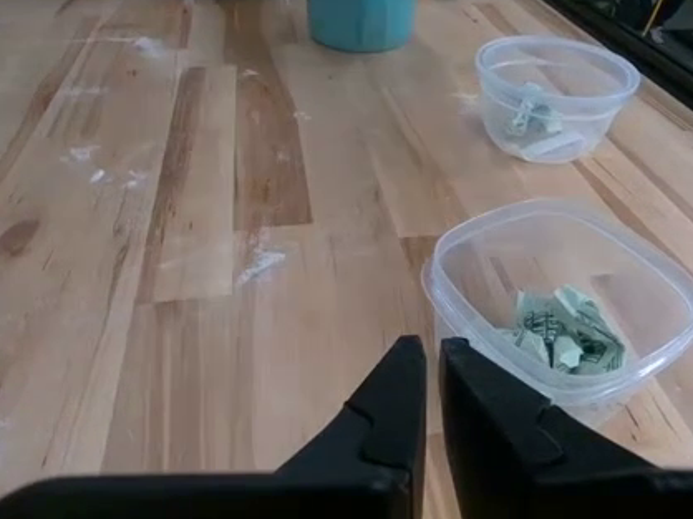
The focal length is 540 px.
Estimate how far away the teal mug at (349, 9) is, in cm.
49.3
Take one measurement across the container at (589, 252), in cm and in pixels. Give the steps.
True size ≈ 8.8 cm
Edges: (442, 236), (672, 362)
Size in pixels = √((672 − 442)² + (362 − 236)²) = 262 px
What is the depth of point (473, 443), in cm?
7.8
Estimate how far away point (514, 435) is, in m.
0.066
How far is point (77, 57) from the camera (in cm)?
45.4
